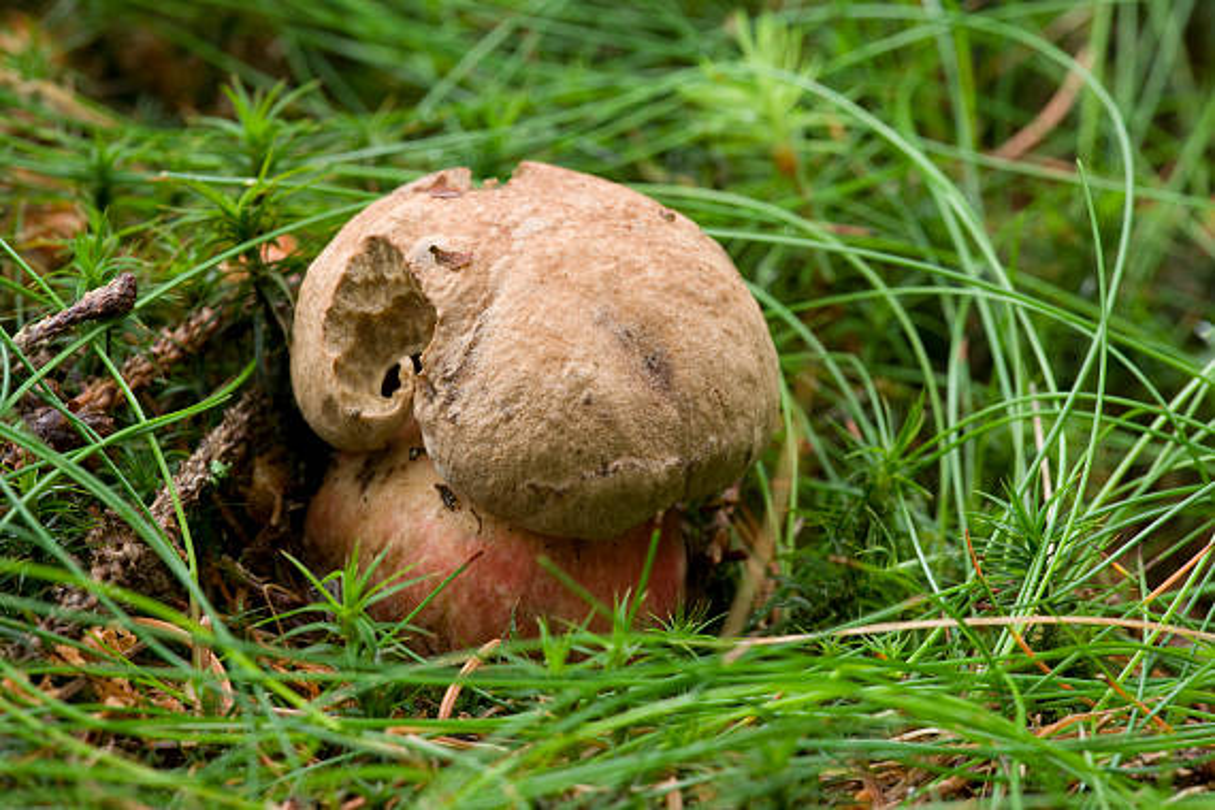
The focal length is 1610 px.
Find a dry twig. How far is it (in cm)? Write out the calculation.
Location: (82, 312)
Edges: (15, 344), (135, 284)
Span in the image = sqrt((135 - 15)**2 + (344 - 284)**2) = 134 px
Actual span ~ 2.3 cm
Distance = focal length * actual span / span in the image = 1610 * 2.3 / 134 = 27.6 cm
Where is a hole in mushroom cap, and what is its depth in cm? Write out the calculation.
Location: (378, 329)
Edges: (374, 414), (382, 239)
Span in the image = sqrt((382 - 374)**2 + (414 - 239)**2) = 175 px
Actual span ~ 3.0 cm
Distance = focal length * actual span / span in the image = 1610 * 3.0 / 175 = 27.6 cm
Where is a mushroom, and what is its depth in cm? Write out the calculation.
Location: (527, 376)
Edges: (297, 393), (774, 354)
Span in the image = sqrt((774 - 297)**2 + (393 - 354)**2) = 479 px
Actual span ~ 7.9 cm
Distance = focal length * actual span / span in the image = 1610 * 7.9 / 479 = 26.6 cm
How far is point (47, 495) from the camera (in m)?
0.27
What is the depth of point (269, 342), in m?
0.30
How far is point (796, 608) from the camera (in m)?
0.30
